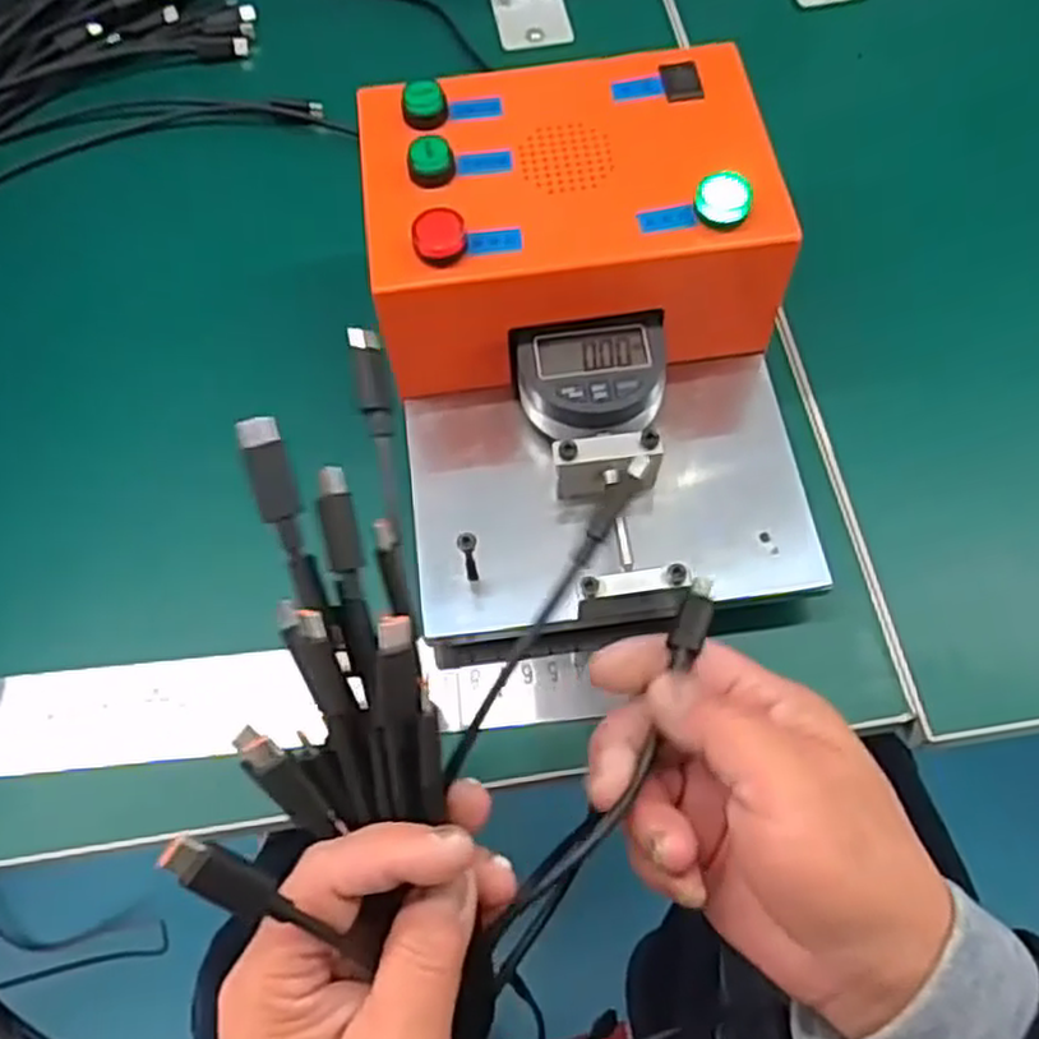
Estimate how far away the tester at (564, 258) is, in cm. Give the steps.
Edges: (560, 63), (627, 590)
True size ~ 19.9 cm
Apparent size = sqrt((627 - 560)**2 + (590 - 63)**2) = 531 px
Focal length ~ 900 px
Distance from the camera = focal length * true size / apparent size = 900 * 19.9 / 531 = 33.7 cm
